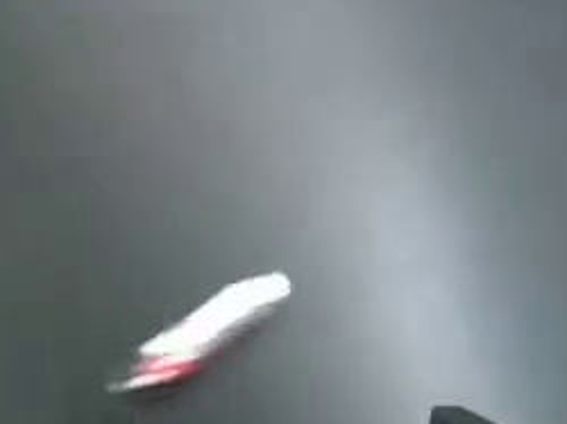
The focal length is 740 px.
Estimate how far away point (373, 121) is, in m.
0.243
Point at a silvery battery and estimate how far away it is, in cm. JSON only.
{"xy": [205, 334], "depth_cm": 23.7}
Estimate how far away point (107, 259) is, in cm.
24.6
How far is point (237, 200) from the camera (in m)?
0.244
